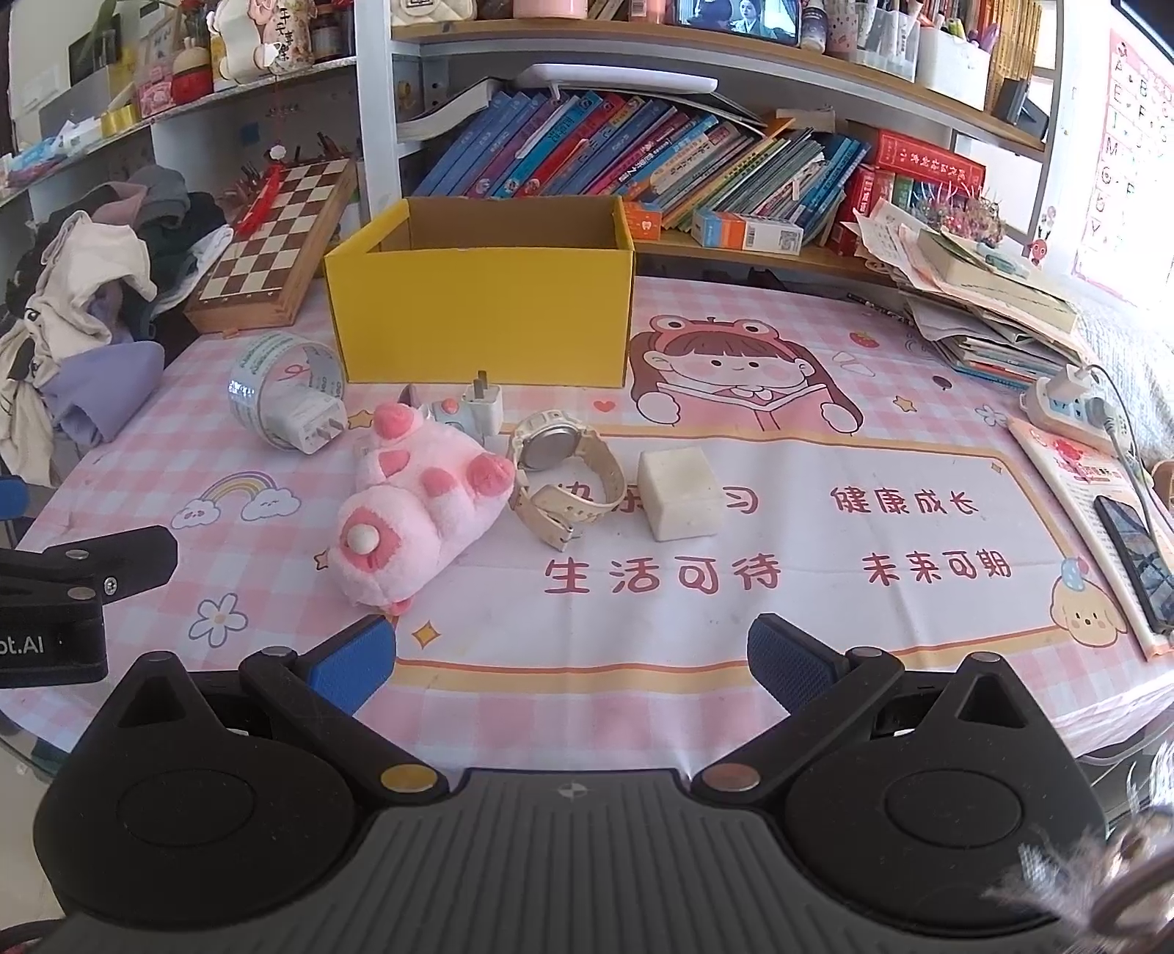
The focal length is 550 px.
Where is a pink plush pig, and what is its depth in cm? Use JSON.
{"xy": [434, 492], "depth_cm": 25.9}
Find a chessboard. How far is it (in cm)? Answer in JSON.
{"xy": [258, 282], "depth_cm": 51.7}
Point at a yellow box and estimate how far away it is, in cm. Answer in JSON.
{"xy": [446, 289], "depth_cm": 38.8}
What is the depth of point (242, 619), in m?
0.266
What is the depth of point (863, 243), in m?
0.531
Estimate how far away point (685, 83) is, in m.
0.487
